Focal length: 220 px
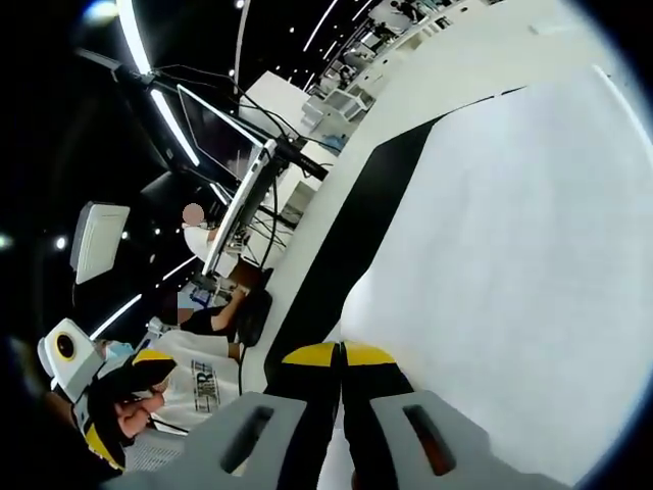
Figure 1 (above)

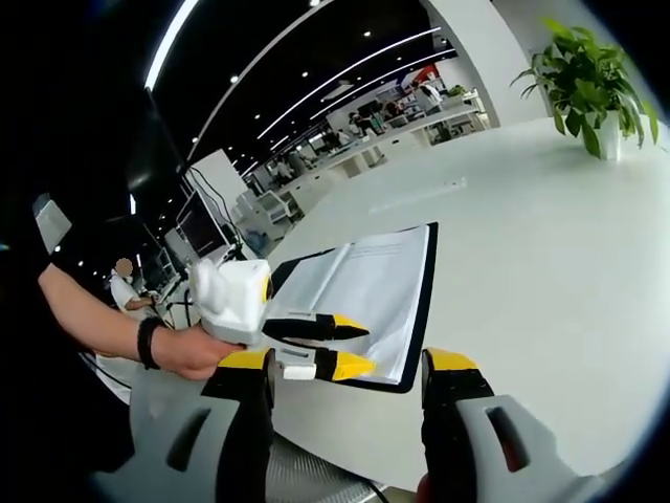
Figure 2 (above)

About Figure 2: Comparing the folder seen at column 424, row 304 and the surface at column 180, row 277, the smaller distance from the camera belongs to the folder seen at column 424, row 304.
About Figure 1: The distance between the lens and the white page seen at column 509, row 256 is 63 mm.
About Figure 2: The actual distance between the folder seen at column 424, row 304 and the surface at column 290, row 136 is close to 5908 mm.
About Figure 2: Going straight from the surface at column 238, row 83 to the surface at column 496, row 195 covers 3579 mm.
